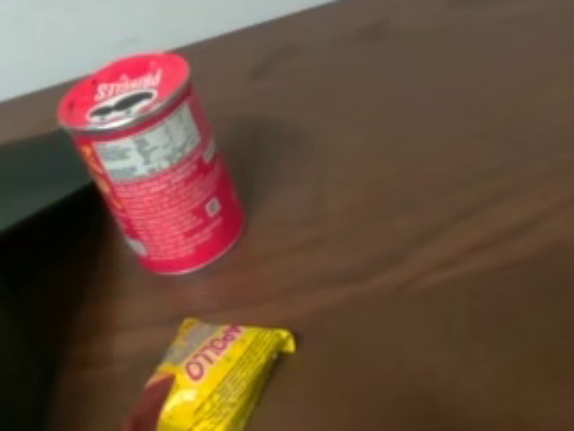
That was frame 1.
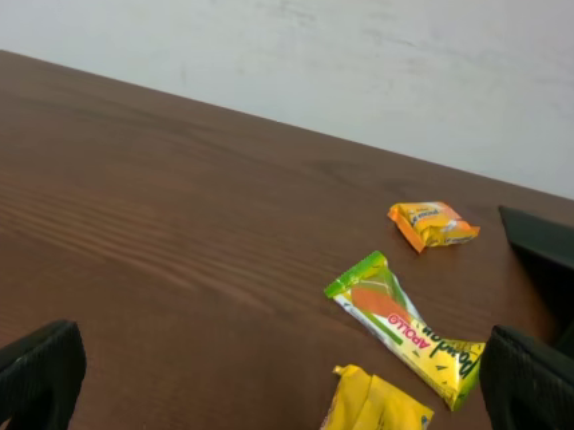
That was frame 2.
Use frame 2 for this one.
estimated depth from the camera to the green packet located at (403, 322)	30.4 cm.
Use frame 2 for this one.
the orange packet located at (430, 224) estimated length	8.0 cm.
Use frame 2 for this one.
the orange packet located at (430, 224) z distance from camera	42.4 cm.
